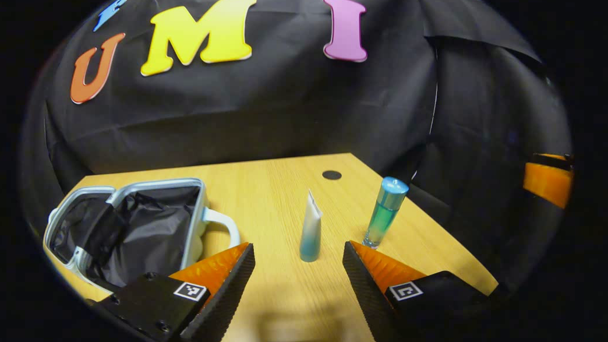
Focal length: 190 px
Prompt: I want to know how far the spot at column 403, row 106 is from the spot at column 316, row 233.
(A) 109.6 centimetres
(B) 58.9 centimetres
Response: B

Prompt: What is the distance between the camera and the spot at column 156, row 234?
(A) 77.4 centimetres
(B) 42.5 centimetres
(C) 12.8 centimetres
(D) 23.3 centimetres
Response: D

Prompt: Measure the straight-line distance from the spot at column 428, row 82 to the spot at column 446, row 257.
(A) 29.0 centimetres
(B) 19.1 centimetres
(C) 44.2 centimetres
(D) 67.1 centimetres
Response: D

